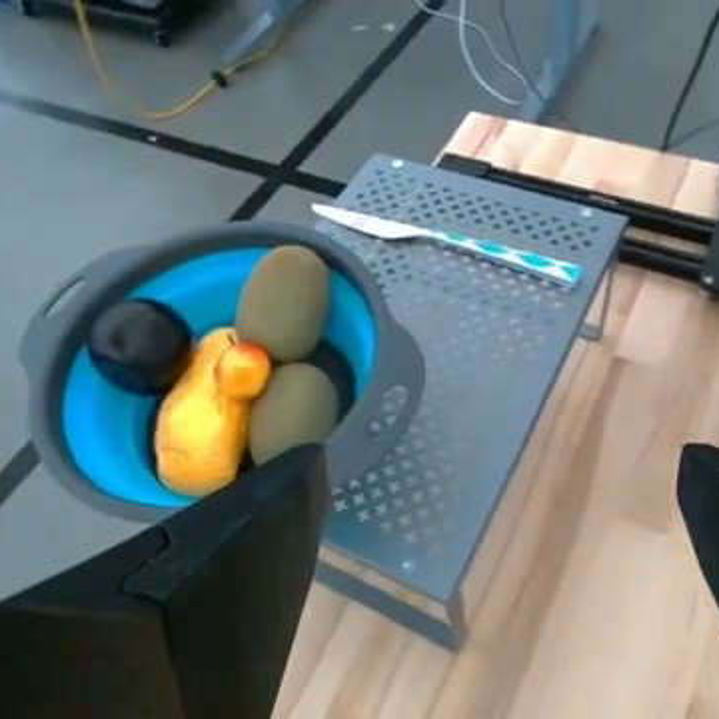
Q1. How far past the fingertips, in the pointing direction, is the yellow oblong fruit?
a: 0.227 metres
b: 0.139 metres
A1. a

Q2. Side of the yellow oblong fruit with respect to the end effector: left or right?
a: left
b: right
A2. a

